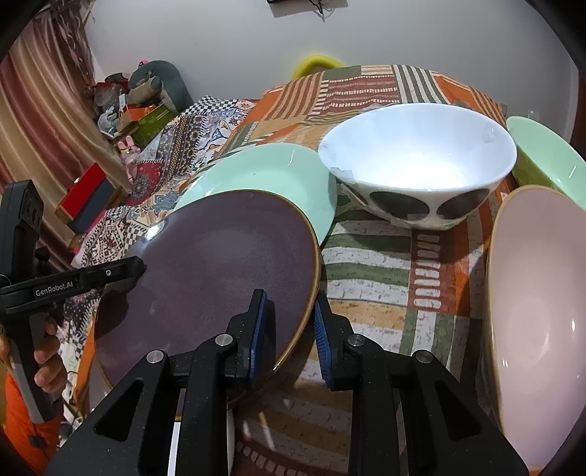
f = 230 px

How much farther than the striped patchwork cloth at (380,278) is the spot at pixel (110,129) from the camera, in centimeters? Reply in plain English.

97.3 cm more distance.

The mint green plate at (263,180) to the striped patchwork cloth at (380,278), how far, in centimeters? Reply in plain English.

roughly 16.3 cm

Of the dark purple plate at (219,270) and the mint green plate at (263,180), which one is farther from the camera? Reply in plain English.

The mint green plate sits farther back.

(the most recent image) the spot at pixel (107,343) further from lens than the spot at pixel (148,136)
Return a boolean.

false

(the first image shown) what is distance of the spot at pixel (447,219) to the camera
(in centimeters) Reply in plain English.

10.2 cm, roughly.

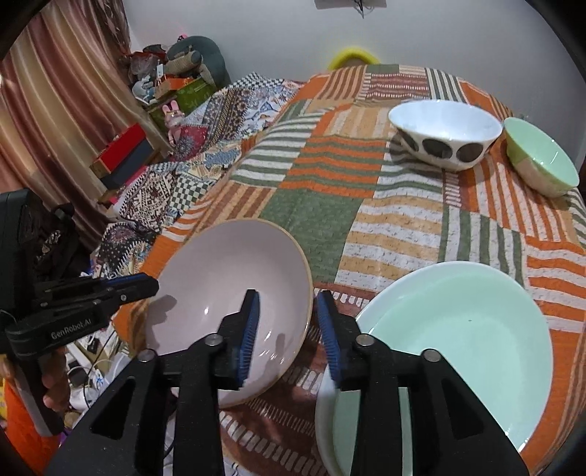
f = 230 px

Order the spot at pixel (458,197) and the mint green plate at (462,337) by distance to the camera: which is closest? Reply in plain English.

The mint green plate at (462,337) is closest.

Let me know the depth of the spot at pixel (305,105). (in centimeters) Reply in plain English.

Approximately 52.6 cm.

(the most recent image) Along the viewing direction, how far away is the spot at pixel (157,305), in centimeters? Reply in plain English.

The camera is 18.2 cm from the spot at pixel (157,305).

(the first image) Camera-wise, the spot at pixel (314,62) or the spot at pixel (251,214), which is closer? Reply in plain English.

That's the spot at pixel (251,214).

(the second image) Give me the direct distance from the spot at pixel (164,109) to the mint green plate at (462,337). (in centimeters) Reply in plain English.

That's roughly 116.9 cm.

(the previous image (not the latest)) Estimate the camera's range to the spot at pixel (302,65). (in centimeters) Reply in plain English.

Depth: 101.8 cm.

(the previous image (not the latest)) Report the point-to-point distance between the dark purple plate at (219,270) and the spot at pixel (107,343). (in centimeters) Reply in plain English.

Straight line: 11.8 cm.

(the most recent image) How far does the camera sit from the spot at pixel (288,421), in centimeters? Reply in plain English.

12.9 cm or so.

